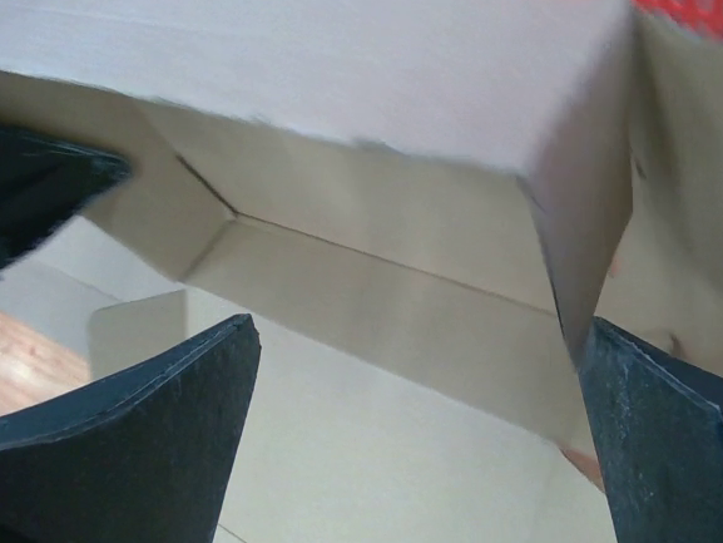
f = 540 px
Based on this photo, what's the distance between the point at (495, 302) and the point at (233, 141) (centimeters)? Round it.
17
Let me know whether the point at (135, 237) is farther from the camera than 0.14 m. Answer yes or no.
yes
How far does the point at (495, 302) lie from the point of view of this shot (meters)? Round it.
0.31
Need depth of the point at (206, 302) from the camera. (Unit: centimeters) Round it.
38
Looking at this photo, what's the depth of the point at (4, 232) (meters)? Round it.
0.26
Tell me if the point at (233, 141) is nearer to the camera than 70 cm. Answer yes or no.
yes
